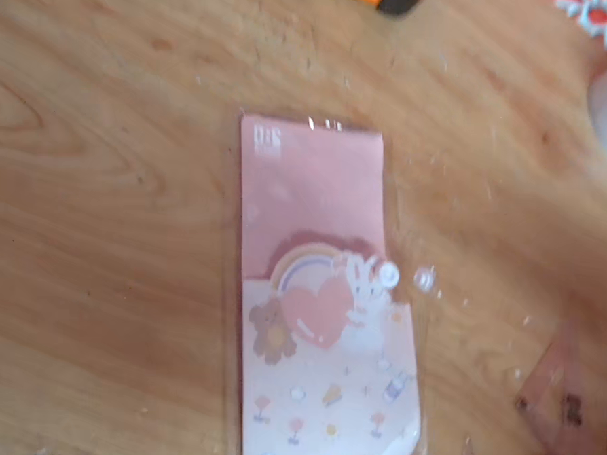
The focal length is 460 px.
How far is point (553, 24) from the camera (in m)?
0.404
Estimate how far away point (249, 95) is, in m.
0.241
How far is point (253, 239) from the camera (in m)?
0.214
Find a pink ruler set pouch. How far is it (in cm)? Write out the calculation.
Position in the image: (329, 367)
Opposite edges: (241, 310), (409, 308)
Apparent size = √((409 − 241)² + (310 − 308)²) = 168 px
Real size ≈ 7.8 cm
Distance = focal length × real size ÷ apparent size = 460 × 7.8 ÷ 168 = 21.4 cm
